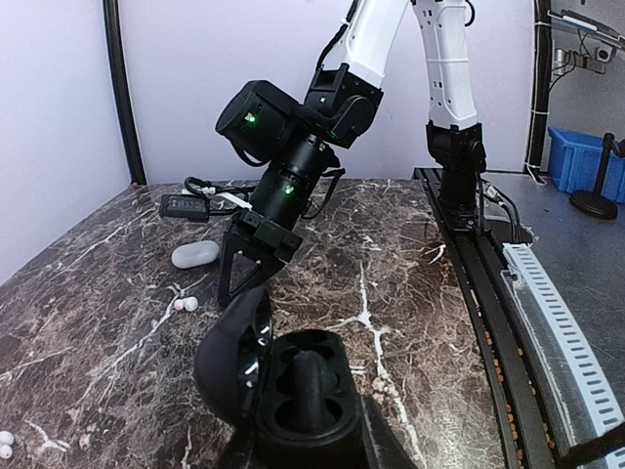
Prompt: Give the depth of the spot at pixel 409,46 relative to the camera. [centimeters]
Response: 60.6 cm

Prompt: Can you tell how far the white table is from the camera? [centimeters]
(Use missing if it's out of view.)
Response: missing

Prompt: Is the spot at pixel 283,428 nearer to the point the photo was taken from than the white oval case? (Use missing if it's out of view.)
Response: Yep

